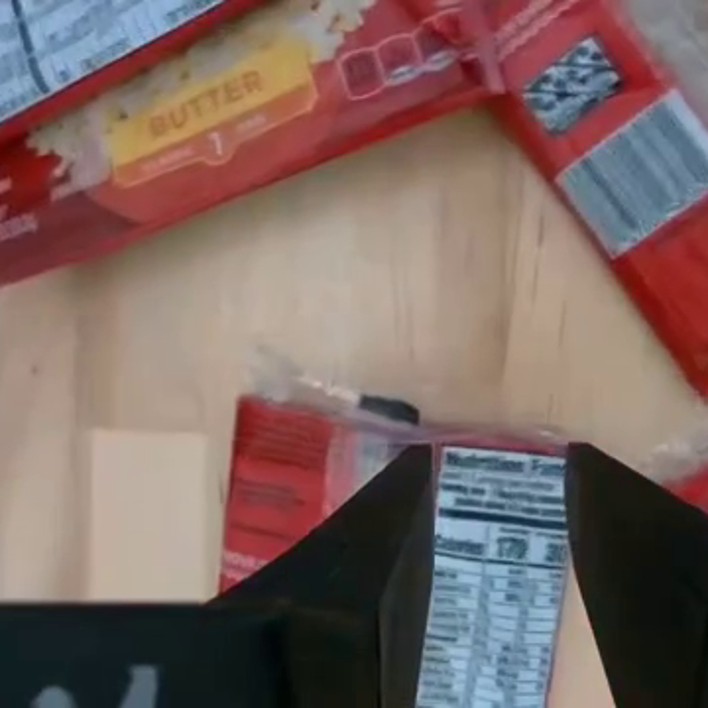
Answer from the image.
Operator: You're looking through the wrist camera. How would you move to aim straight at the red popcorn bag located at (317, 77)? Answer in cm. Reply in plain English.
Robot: The offset is 4.4 centimeters left and 6.6 centimeters up.
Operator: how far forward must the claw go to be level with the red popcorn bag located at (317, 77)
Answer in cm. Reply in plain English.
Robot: The red popcorn bag located at (317, 77) is 8.7 centimeters ahead.
